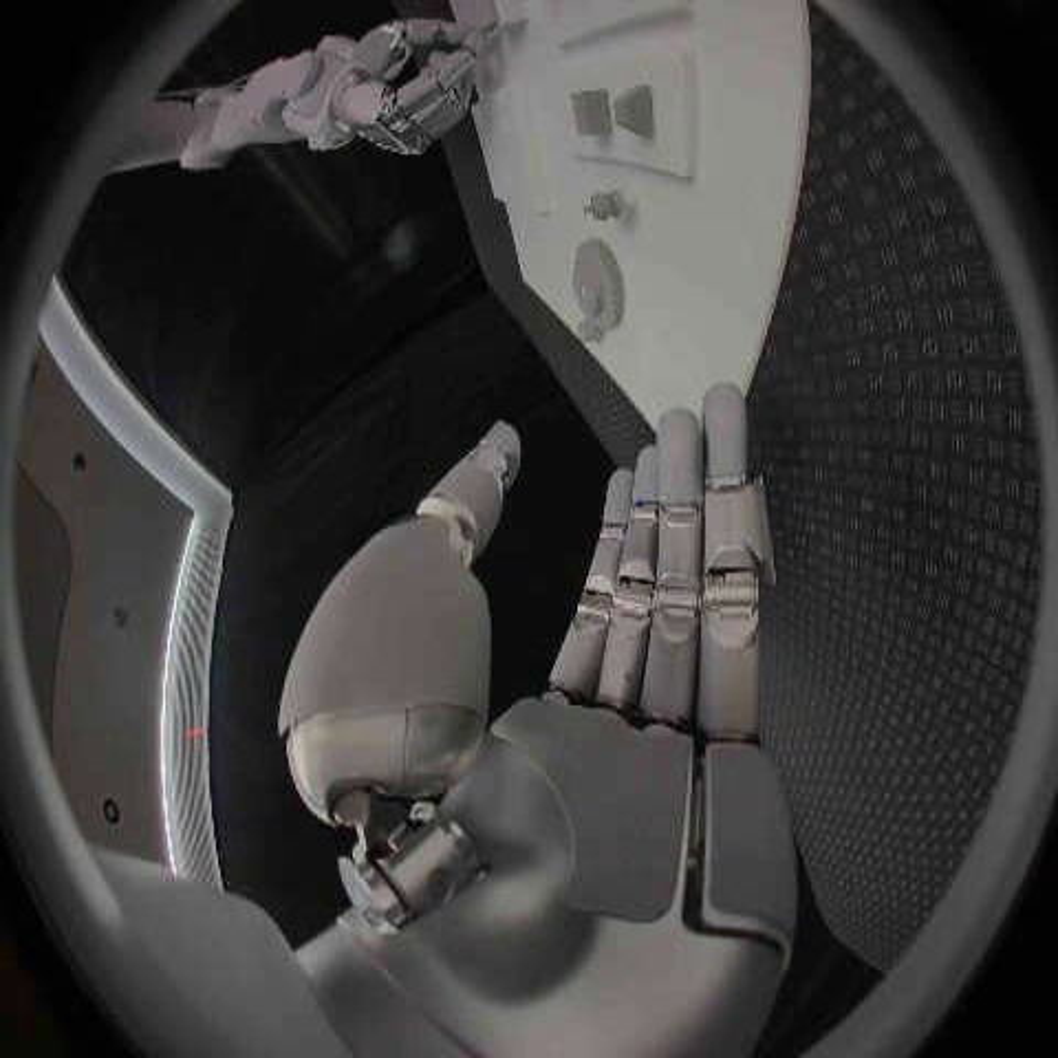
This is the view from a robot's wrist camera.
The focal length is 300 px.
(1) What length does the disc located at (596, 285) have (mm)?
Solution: 73 mm.
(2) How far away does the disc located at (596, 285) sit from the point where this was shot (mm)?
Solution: 190 mm.
